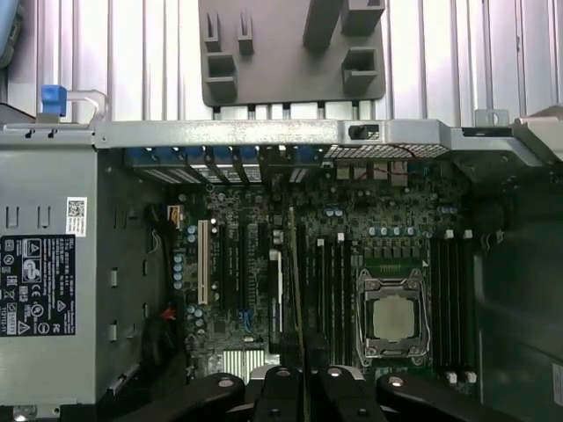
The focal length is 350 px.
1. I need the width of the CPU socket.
roughly 7.2 cm
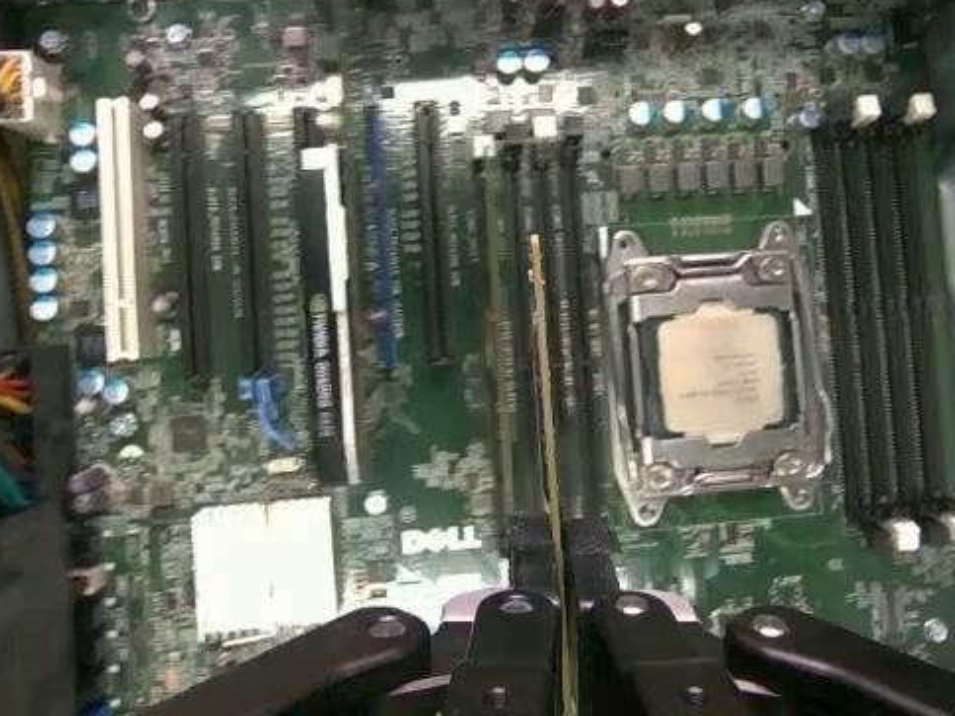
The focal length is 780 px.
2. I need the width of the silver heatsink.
roughly 4.5 cm
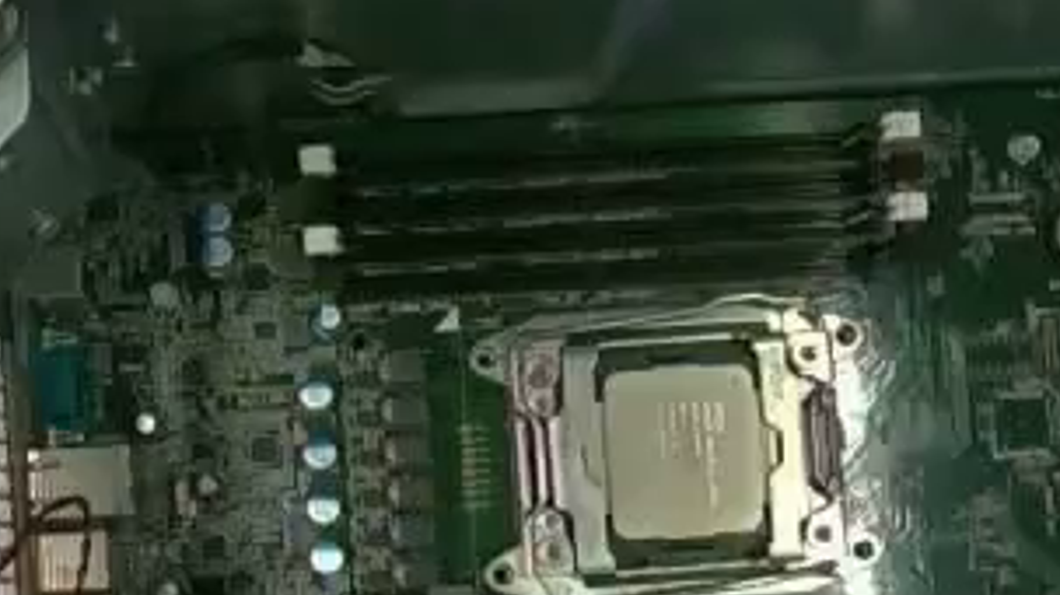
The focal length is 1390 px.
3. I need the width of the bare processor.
roughly 4.2 cm
